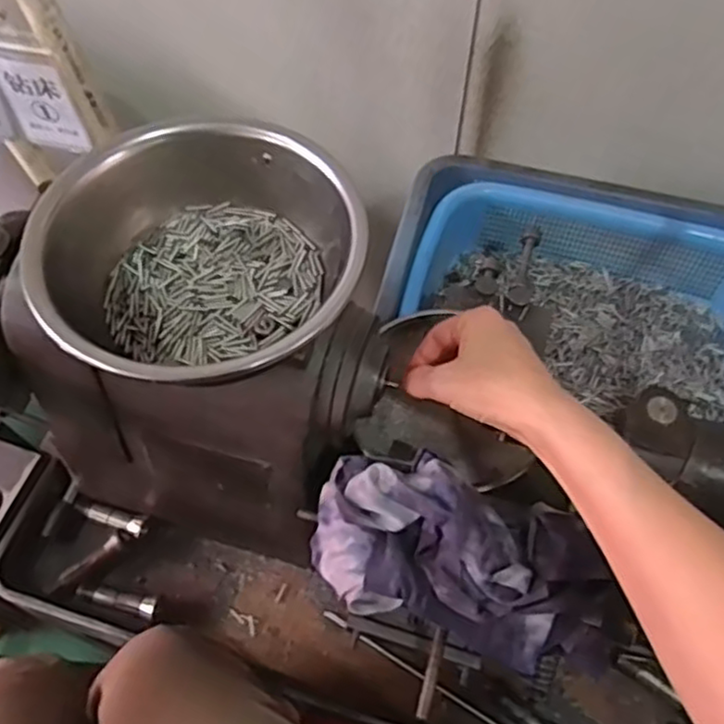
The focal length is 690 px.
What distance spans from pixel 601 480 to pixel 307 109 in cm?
65.4

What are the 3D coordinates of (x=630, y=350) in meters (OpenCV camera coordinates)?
(0.263, -0.011, 0.680)

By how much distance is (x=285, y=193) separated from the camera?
49.1 centimetres

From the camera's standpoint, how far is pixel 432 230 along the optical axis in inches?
26.36

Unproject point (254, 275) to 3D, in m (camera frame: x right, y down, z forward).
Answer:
(-0.067, -0.054, 0.429)

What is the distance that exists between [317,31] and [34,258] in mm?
518

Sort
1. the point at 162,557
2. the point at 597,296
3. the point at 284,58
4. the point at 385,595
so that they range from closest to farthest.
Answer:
1. the point at 385,595
2. the point at 162,557
3. the point at 597,296
4. the point at 284,58

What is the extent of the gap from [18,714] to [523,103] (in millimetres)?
725

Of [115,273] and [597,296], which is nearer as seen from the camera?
[115,273]

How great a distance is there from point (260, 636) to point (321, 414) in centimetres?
26.8

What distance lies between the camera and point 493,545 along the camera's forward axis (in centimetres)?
38.4

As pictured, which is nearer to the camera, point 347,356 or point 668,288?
point 347,356

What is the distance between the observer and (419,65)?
76.0 centimetres

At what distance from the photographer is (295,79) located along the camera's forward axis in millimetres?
821

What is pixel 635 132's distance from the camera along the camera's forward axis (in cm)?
73.8

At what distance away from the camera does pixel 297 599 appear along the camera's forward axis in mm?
614

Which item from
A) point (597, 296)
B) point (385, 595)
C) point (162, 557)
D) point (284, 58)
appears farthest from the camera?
point (284, 58)

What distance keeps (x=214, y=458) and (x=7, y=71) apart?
13.68 inches

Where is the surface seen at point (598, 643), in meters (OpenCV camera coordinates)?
(0.134, 0.160, 0.393)

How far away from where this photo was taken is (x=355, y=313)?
1.452ft

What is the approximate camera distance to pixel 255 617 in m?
0.603

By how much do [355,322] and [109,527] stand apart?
0.351 metres
